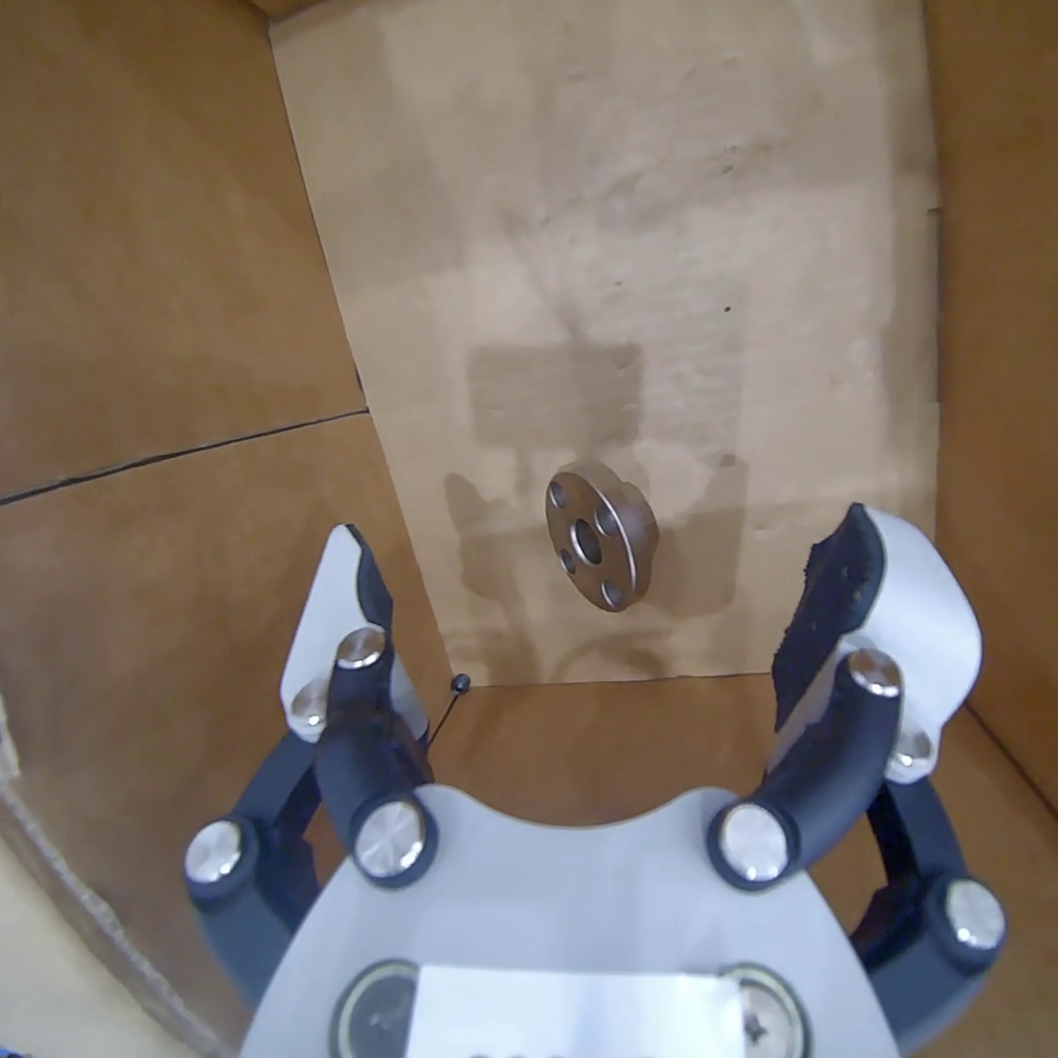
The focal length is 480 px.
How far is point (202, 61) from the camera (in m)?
0.127
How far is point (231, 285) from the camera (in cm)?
13.7
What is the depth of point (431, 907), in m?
0.053
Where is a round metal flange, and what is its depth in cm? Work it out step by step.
Pixel: (603, 527)
Edges: (578, 463), (631, 605)
Apparent span = √((631 - 578)² + (605 - 463)²) = 152 px
Actual span ≈ 5.4 cm
Distance from the camera = focal length · actual span / apparent span = 480 · 5.4 / 152 = 17.1 cm
